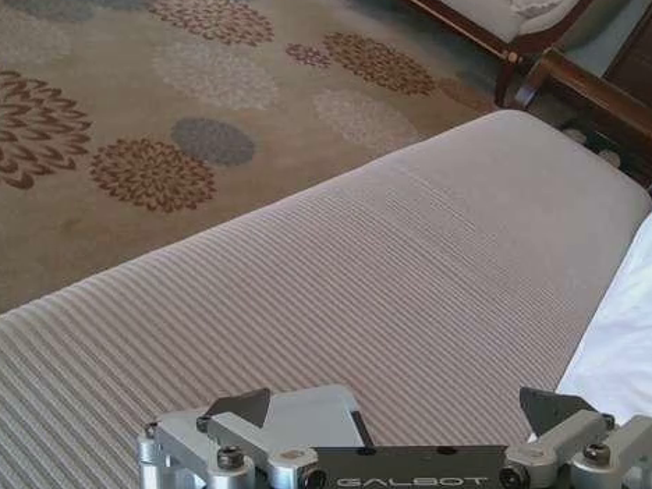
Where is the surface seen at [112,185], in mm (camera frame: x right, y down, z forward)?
(-513, -139, 1370)

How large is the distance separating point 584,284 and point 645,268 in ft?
0.311

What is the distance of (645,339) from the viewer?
57.3cm

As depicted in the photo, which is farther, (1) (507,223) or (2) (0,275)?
(2) (0,275)

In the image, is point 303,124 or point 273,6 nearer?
point 303,124

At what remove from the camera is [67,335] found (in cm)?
51.3

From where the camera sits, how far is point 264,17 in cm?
253.2

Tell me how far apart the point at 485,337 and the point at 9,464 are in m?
0.518

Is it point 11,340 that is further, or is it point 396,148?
point 396,148

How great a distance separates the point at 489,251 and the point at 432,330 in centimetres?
24.2

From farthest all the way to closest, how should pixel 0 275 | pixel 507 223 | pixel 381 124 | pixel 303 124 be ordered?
pixel 381 124 > pixel 303 124 > pixel 0 275 > pixel 507 223

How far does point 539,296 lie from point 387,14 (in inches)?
110.75

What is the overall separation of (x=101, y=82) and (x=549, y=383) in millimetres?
1529

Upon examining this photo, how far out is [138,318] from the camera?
1.801 feet

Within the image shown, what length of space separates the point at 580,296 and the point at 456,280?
0.237 metres

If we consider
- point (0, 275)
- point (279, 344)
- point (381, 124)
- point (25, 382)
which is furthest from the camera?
point (381, 124)

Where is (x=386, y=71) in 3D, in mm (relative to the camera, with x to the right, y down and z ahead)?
(283, -795, 2561)

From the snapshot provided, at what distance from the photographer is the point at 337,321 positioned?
627mm

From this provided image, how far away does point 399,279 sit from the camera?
722 mm

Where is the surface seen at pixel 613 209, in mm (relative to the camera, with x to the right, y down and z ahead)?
(623, -76, 1149)

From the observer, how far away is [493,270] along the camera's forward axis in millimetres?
809

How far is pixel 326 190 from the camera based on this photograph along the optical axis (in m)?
0.842

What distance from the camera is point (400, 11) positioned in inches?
132.91
